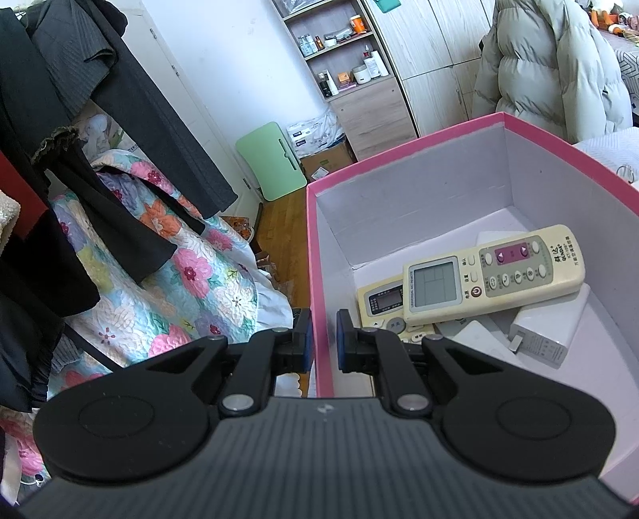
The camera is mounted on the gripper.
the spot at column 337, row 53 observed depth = 1.66 m
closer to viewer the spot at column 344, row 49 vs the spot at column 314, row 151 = The spot at column 344, row 49
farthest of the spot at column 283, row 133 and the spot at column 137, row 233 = The spot at column 283, row 133
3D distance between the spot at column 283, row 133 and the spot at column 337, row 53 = 0.74 m
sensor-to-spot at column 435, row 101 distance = 1.65 m
